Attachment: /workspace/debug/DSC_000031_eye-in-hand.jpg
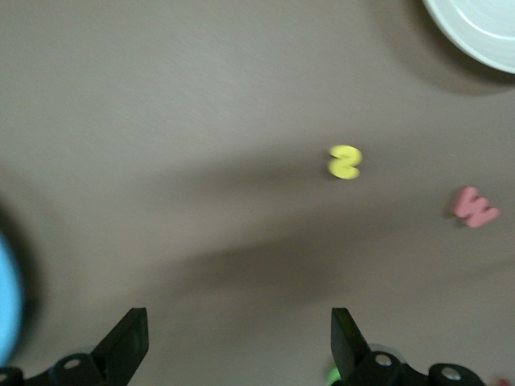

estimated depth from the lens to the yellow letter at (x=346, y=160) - 0.232 m
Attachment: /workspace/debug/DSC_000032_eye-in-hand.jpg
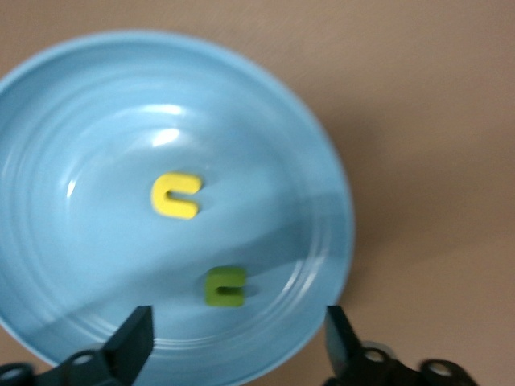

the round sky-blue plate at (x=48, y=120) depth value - 0.151 m
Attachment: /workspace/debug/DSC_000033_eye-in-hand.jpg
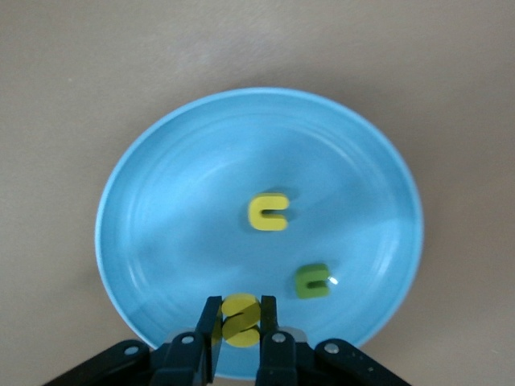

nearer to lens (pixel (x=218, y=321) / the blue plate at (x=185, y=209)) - pixel (x=218, y=321)
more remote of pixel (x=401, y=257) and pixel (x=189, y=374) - pixel (x=401, y=257)
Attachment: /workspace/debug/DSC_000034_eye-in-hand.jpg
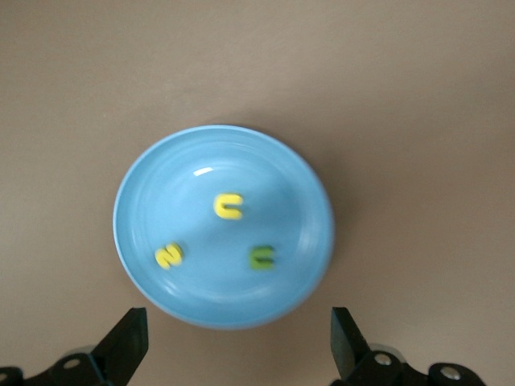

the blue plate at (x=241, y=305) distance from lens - 0.312 m
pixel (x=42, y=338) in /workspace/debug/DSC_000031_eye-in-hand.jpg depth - 0.252 m
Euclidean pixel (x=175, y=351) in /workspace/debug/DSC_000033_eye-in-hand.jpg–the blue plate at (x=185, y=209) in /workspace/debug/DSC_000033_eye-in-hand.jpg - 0.097 m
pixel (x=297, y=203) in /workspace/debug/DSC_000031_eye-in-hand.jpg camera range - 0.243 m
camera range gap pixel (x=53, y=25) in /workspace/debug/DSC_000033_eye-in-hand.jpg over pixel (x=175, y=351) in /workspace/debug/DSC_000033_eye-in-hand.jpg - 0.053 m
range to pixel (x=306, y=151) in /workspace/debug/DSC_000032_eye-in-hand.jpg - 0.152 m
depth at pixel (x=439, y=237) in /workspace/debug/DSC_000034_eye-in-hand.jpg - 0.310 m
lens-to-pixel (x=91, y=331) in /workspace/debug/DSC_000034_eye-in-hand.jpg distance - 0.336 m
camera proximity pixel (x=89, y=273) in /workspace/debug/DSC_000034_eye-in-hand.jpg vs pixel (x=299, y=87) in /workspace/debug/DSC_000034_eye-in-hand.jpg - pixel (x=299, y=87) in /workspace/debug/DSC_000034_eye-in-hand.jpg
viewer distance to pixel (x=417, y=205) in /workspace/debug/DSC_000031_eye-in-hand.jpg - 0.250 m
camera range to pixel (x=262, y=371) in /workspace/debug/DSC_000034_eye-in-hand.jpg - 0.353 m
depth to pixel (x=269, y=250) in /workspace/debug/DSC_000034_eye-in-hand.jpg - 0.301 m
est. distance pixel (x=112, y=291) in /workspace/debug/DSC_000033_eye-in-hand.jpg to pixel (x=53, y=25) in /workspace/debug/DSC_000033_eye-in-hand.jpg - 0.150 m
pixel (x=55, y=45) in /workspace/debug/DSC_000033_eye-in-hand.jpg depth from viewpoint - 0.165 m
